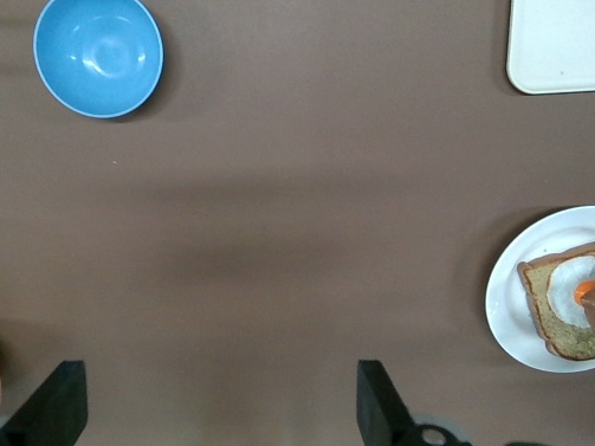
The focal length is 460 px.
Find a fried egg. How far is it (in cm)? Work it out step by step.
Location: (577, 273)
Opposite edges: (561, 319), (591, 256)
Size in the image = sqrt((591 - 561)^2 + (319 - 256)^2) = 70 px
Physical size: about 8.6 cm
Depth = focal length * physical size / size in the image = 460 * 8.6 / 70 = 56.5 cm
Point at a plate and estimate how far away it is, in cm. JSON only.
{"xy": [564, 230], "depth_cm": 56.0}
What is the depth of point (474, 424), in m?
0.642
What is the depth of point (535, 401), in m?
0.633
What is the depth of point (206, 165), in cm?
55.7
